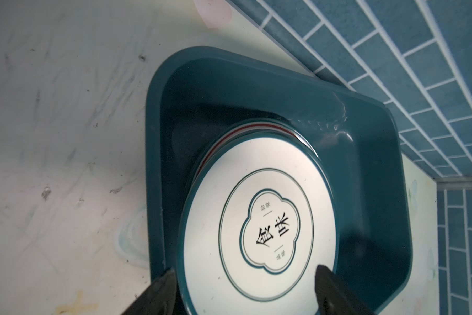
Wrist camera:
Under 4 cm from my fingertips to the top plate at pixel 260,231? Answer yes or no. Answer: No.
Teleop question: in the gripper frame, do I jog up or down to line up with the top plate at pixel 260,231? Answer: Down.
